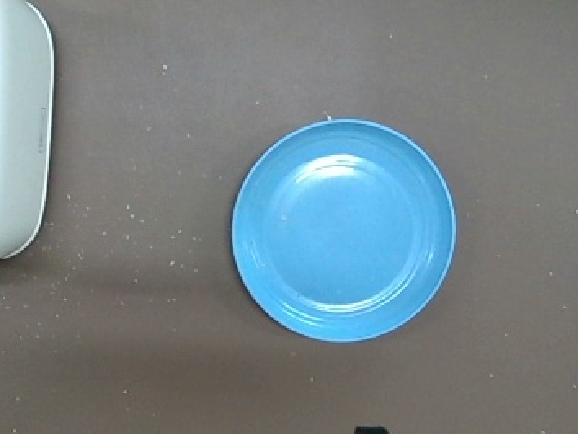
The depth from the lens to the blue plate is 57.5 cm.
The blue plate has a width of 19.7 cm.
